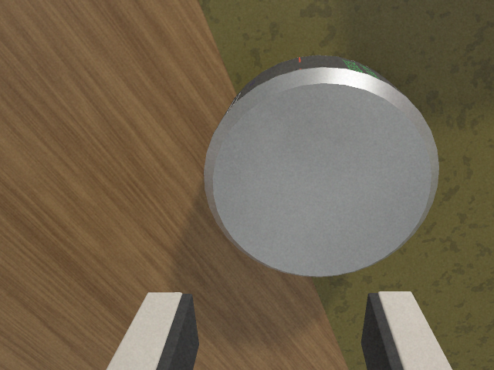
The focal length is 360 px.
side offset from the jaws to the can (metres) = 0.014 to the right
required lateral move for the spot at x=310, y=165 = right
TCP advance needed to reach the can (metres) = 0.055
